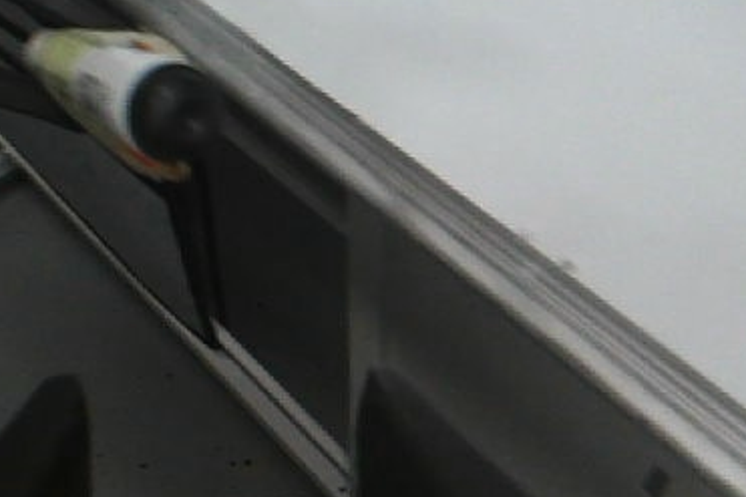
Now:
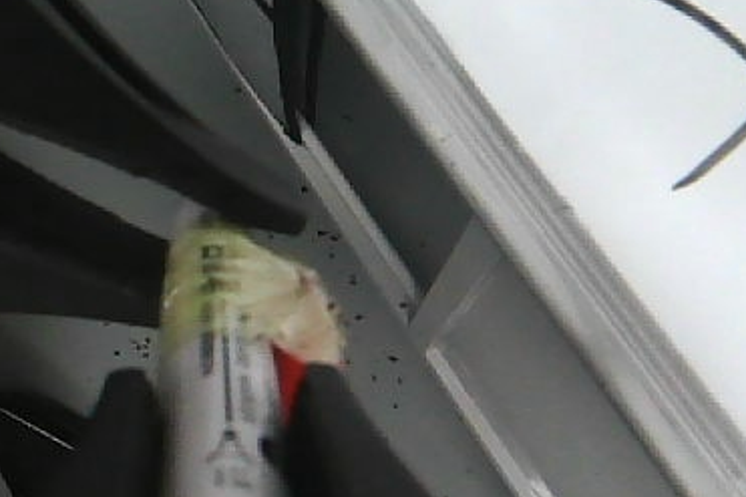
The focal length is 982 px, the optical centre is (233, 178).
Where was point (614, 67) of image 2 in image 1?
[362, 4]
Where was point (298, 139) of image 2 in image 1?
[216, 345]
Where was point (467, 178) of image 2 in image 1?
[281, 120]
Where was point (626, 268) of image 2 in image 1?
[404, 143]
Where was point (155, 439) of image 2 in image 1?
on the gripper
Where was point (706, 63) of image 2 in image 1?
out of view
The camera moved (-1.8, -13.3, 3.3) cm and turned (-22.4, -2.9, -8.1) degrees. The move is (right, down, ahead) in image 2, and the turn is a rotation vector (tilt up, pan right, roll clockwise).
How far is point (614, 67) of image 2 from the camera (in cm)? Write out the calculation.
Match in image 1: (362, 4)
Lens distortion: small
With the camera's turn undone = (362, 4) rotated by (22.4, 2.9, 8.1) degrees = (497, -420)
Parallax in y = -420 - 67 = -487 px
Pixels from centre = -420 - 178 = -598 px
Depth = (focal length × move down - pixels from centre × move ahead) / parallax = (982 × (-13.3) - (-598) × 3.3) / (-487) = (-13060.6 - (-1973.4)) / (-487) = -11087.2 / (-487) = 22.8 cm
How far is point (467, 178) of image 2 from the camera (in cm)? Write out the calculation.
Match in image 1: (281, 120)
Lens distortion: small
With the camera's turn undone = (281, 120) rotated by (22.4, 2.9, 8.1) degrees = (377, -284)
Parallax in y = -284 - 178 = -462 px
Pixels from centre = -284 - 178 = -462 px
Depth = (focal length × move down - pixels from centre × move ahead) / parallax = (982 × (-13.3) - (-462) × 3.3) / (-462) = (-13060.6 - (-1524.6)) / (-462) = -11536 / (-462) = 25.0 cm
